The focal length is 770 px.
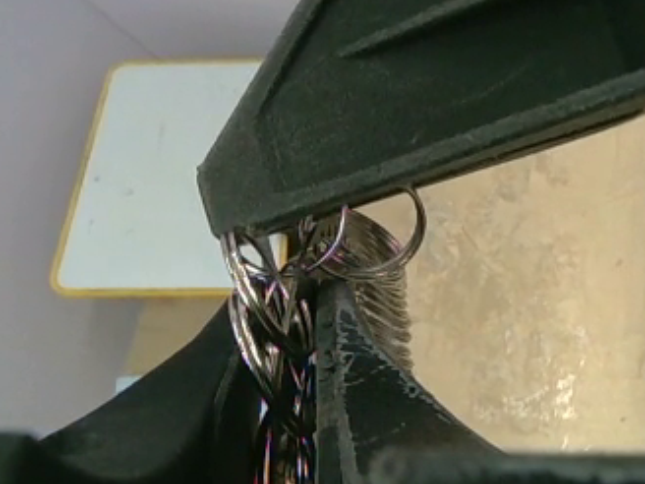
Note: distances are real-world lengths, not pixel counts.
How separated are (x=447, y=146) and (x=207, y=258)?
59.6 centimetres

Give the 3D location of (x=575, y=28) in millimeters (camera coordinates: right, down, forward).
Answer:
(40, -34, 118)

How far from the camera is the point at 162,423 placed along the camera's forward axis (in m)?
0.081

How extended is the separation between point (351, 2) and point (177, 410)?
70 mm

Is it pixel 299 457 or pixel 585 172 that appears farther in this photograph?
pixel 585 172

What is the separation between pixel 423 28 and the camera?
0.119m

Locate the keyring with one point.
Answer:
(386, 272)

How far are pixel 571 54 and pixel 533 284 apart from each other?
1.510ft

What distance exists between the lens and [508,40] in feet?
0.390

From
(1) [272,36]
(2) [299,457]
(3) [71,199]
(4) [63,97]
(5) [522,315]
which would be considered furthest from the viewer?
(1) [272,36]

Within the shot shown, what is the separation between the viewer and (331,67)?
0.404ft

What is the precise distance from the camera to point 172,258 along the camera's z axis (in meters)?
0.704

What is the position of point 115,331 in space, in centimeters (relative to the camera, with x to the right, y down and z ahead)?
(-21.8, 9.3, 82.2)

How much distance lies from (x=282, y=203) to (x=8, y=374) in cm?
67.4

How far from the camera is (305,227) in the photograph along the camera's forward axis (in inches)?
5.22

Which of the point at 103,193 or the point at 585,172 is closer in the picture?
the point at 585,172

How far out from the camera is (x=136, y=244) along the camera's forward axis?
0.714 meters

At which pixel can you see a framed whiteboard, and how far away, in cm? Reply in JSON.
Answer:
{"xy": [162, 183], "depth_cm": 75.3}

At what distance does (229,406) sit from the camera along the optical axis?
8.7 cm
